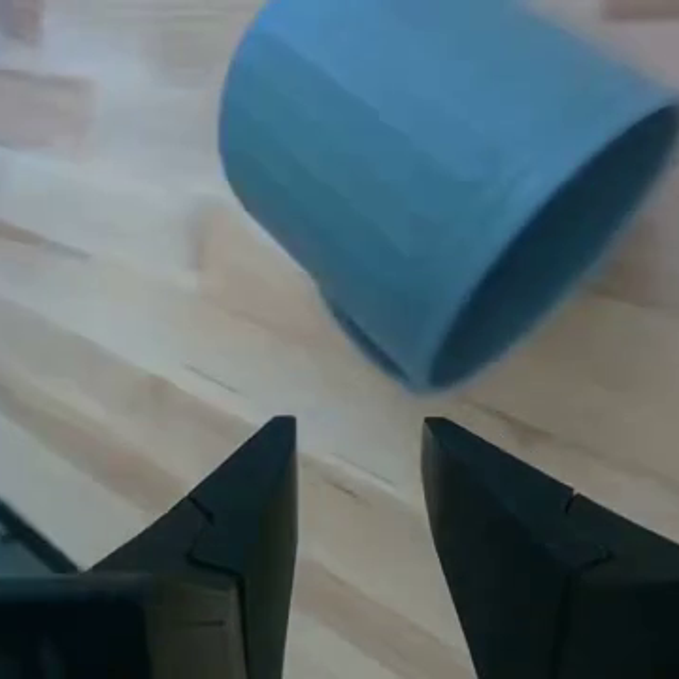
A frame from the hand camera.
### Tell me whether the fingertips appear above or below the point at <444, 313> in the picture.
Below.

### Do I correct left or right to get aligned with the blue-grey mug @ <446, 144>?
Right.

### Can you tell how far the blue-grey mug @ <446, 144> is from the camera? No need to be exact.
About 0.11 metres.

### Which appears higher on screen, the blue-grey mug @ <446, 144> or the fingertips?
The blue-grey mug @ <446, 144>.

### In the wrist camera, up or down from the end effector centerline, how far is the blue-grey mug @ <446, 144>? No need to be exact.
0.05 metres up.

